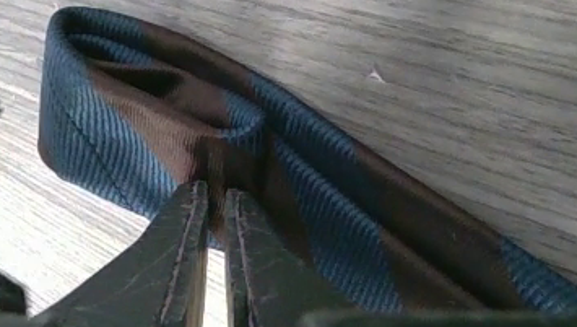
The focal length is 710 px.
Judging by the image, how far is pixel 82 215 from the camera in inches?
8.29

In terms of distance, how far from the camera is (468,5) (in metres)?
0.117

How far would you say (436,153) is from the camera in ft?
0.430

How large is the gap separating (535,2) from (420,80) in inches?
0.96

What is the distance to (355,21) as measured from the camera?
5.15 inches

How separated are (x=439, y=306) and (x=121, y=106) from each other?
73 millimetres

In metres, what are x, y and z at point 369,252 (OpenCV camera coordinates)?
(0.015, 0.017, 0.135)

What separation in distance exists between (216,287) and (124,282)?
9.4 centimetres

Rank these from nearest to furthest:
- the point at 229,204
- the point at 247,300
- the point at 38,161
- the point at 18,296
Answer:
the point at 247,300 < the point at 18,296 < the point at 229,204 < the point at 38,161

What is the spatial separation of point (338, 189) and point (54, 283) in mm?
137

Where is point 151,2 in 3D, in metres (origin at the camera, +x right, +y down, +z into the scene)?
(-0.032, -0.037, 0.160)

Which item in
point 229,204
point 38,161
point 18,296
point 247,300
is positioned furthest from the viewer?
point 38,161

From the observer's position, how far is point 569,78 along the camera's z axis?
0.369 ft

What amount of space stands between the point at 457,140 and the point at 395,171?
0.53 inches

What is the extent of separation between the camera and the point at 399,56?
0.128m

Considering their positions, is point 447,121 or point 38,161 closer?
point 447,121

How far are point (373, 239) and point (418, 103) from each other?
0.088 feet

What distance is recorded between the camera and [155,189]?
15.1 centimetres

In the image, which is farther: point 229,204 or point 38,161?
point 38,161

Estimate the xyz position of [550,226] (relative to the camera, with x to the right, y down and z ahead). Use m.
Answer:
(0.044, 0.011, 0.124)

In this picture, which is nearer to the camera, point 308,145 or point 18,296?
point 18,296

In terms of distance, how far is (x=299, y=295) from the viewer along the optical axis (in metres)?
0.089

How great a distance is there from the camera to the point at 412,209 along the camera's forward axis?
5.22 inches
